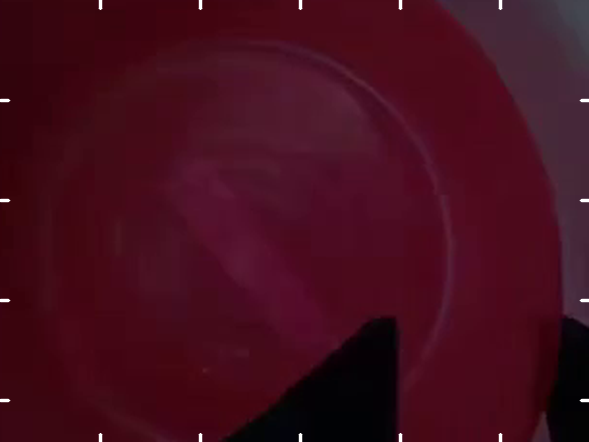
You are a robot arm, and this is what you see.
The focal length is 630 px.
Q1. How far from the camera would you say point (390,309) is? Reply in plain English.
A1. Close to 5.2 in.

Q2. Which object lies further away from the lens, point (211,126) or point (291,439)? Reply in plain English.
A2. I think point (211,126).

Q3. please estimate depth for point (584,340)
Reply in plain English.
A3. Somewhere near 3.4 in.

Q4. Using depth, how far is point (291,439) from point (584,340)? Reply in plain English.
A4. Around 1.9 in.

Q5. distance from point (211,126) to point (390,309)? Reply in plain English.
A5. Approximately 2.2 in.

